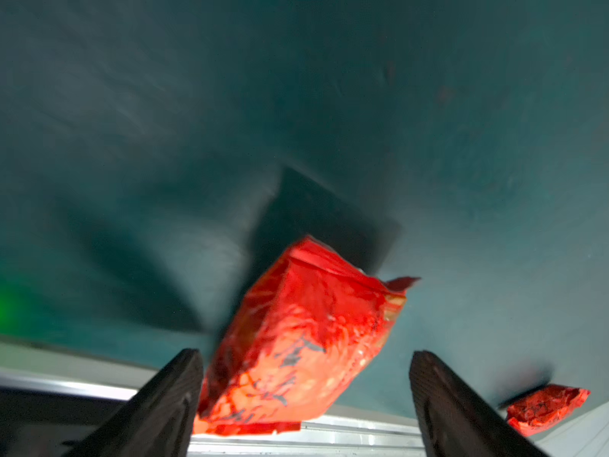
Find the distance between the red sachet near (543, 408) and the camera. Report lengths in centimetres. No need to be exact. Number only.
28

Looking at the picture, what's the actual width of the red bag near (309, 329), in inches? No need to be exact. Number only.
2

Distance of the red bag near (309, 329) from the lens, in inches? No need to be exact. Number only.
3

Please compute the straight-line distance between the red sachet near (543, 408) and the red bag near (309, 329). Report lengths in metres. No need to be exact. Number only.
0.36

